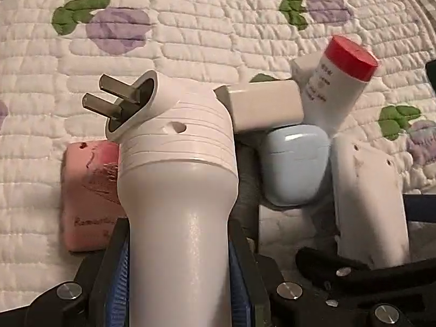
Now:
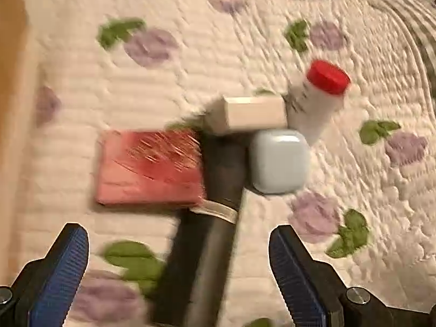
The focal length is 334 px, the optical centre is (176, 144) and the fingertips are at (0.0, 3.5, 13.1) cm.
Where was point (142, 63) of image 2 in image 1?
[109, 50]
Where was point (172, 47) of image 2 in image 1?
[146, 28]
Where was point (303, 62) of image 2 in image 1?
[305, 40]
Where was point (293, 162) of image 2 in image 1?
[316, 166]
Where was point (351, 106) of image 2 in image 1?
[364, 90]
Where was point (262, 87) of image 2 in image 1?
[261, 72]
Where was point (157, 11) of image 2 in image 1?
out of view
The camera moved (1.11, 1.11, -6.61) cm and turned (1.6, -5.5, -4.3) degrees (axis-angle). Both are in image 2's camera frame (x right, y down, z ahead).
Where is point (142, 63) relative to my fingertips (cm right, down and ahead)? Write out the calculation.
Match in image 1: (109, 50)
Lens distortion: small
With the camera's turn undone = (109, 50) rotated by (-1.6, 5.5, 4.3) degrees = (149, 58)
Disparity in x = 149 - 142 = 7 px, too small to triangulate
Estimated depth ≈ 28.9 cm
Right of the camera ≈ -3.0 cm
Down from the camera ≈ -7.2 cm
From the fingertips = (right, down, depth) - fingertips = (-3.0, -7.2, 28.9) - (0.0, 3.5, 13.1) = (-3.0, -10.7, 15.8) cm
If I closed now, would that point be between the fingertips? no
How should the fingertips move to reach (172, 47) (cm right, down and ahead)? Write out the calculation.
Match in image 1: (146, 28)
Lens distortion: small
With the camera's turn undone = (146, 28) rotated by (-1.6, 5.5, 4.3) degrees = (187, 38)
Disparity in x = 187 - 172 = 15 px
Pixels from centre = 187 - 176 = 11 px
Depth = (focal length × move right - pixels from centre × move ahead) / disparity = (334 × 1.11 - 11 × (-6.61)) / 15 = (370.74 - (-72.71)) / 15 = 443.45 / 15 = 29.6 cm
Right of the camera ≈ -0.4 cm
Down from the camera ≈ -8.9 cm
From the fingertips = (right, down, depth) - fingertips = (-0.4, -8.9, 29.6) - (0.0, 3.5, 13.1) = (-0.4, -12.4, 16.5) cm
If I closed now, would that point be between the fingertips? no
